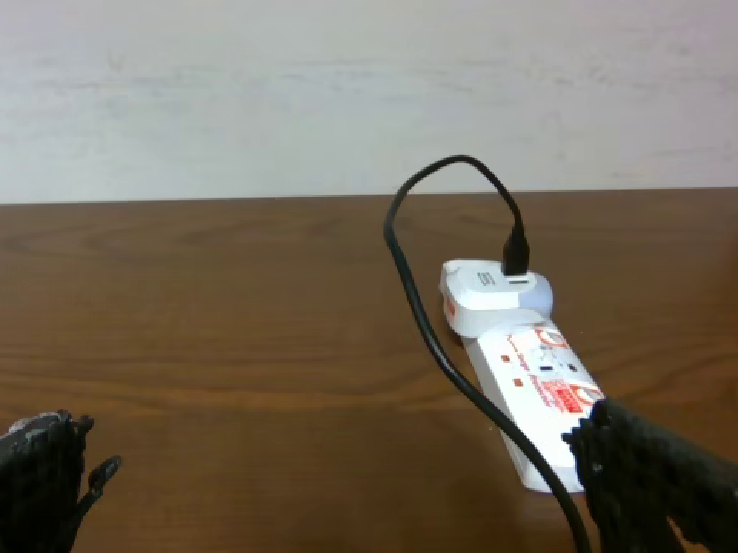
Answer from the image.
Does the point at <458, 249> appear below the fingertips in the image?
No.
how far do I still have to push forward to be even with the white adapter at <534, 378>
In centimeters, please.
17.7 centimeters from the fingertips.
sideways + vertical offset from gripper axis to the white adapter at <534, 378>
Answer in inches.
Shift 5.1 inches to the right and 4.4 inches down.
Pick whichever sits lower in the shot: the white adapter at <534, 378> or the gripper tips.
The gripper tips are lower in the shot.
